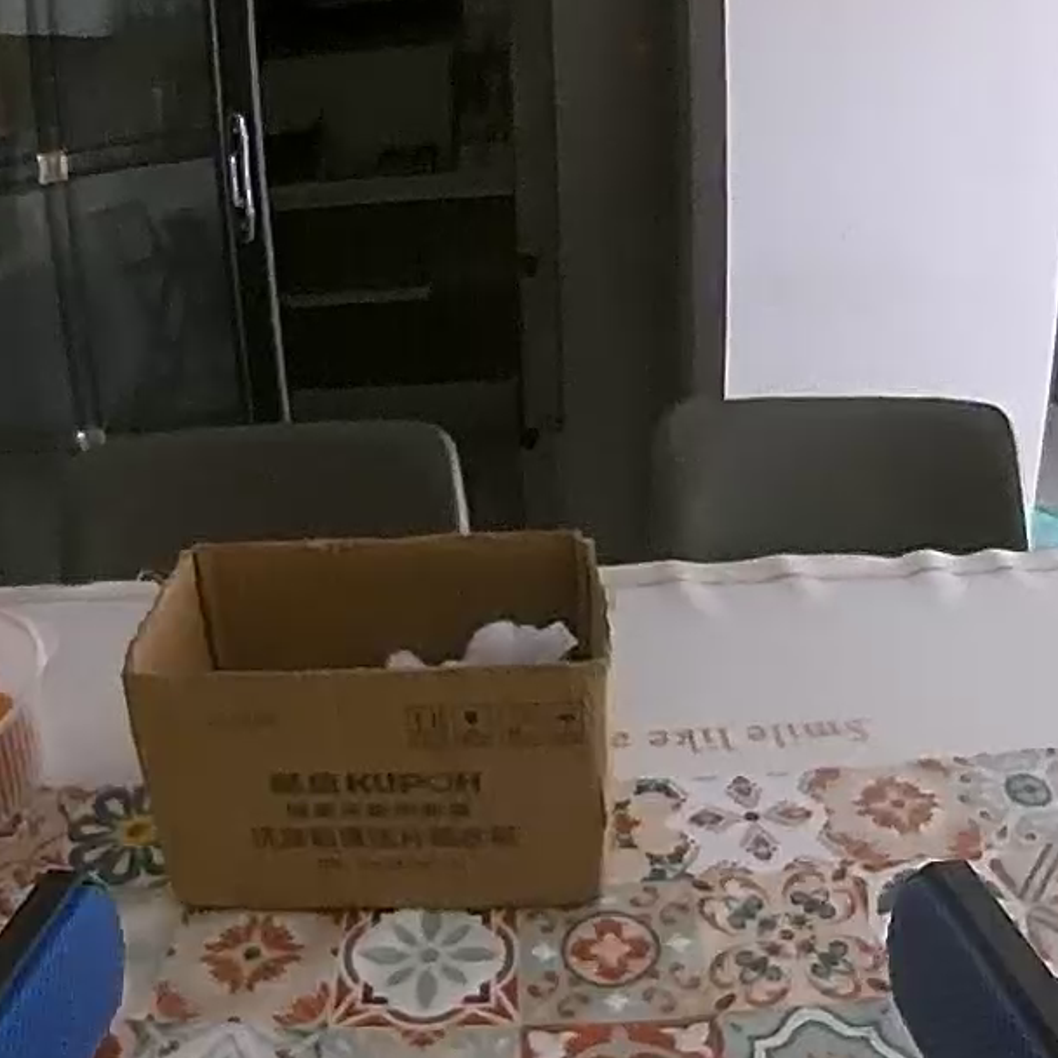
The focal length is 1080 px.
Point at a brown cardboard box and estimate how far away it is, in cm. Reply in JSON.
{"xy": [307, 778], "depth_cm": 50.7}
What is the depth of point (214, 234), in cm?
167.5
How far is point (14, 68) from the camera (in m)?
1.54
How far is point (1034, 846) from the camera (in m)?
0.56
